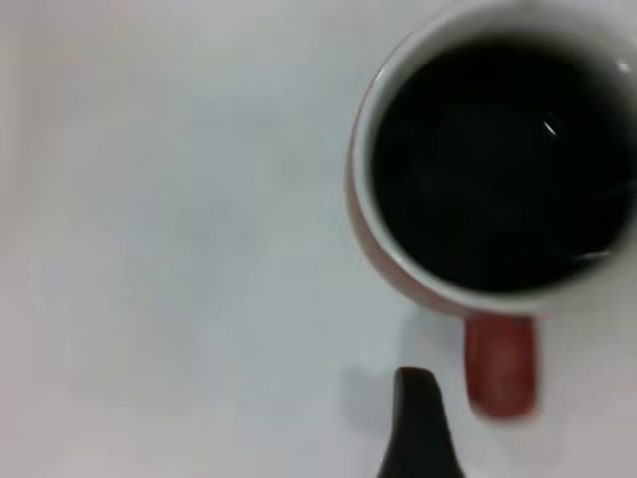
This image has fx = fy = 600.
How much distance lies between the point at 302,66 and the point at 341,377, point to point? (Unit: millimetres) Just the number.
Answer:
137
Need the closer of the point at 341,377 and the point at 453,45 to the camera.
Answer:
point at 453,45
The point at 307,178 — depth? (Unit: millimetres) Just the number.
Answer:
265
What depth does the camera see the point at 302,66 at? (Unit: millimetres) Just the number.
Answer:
264
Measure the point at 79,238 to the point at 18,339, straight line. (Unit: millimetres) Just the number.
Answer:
56
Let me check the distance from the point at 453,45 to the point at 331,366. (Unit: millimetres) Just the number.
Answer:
144
